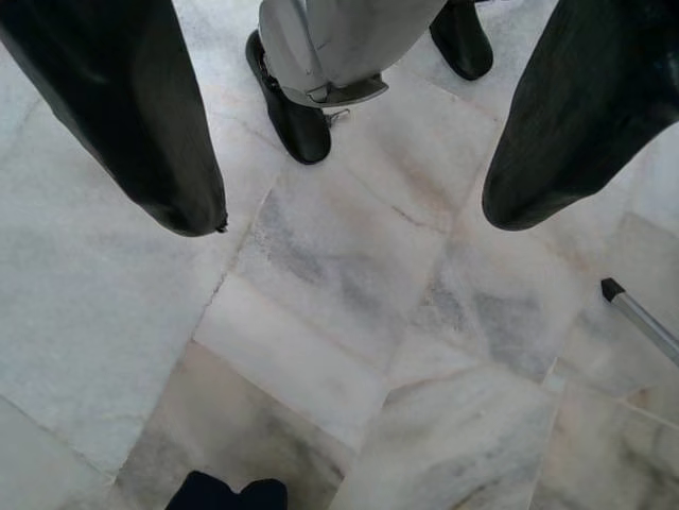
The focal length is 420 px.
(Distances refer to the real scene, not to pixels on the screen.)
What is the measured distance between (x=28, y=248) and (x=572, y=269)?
2.661ft

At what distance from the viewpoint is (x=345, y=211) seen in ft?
2.05

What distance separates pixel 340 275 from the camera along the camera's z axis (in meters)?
0.63

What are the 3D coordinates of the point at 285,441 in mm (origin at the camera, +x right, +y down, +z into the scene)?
(-82, 265, 631)

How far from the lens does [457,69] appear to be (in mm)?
624

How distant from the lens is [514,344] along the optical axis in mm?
687

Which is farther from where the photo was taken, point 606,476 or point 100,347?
point 606,476

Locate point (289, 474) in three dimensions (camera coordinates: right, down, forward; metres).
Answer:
(-0.078, 0.317, 0.635)

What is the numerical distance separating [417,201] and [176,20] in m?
0.59

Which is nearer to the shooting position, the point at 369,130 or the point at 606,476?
the point at 369,130

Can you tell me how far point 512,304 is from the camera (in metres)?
0.68

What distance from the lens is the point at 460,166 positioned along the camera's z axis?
2.122 ft

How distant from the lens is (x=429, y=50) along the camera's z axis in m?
0.62

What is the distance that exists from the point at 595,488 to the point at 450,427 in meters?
0.34

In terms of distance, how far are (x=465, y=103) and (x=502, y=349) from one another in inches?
15.37

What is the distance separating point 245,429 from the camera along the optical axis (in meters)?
0.62

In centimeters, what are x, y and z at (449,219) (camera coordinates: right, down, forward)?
(16.7, -6.9, 65.1)

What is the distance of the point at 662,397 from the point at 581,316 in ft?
0.82

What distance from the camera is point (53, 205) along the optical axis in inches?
22.07

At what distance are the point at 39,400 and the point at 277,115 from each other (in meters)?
0.51
